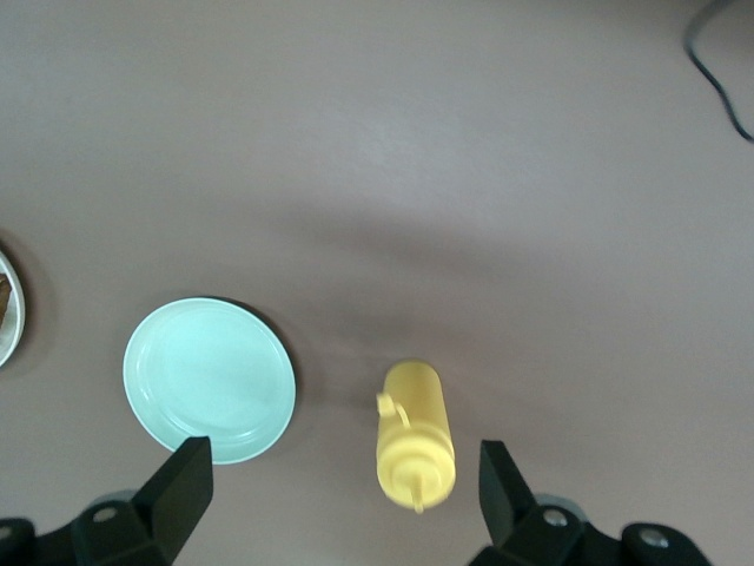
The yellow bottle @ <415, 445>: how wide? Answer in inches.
2.3
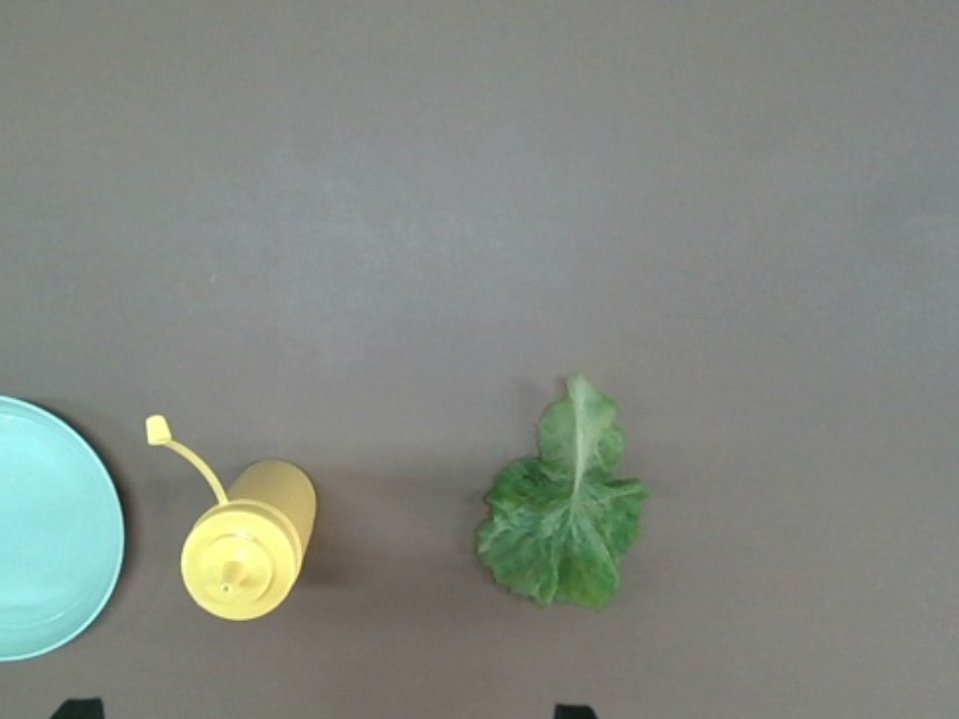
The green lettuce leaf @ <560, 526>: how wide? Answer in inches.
4.1
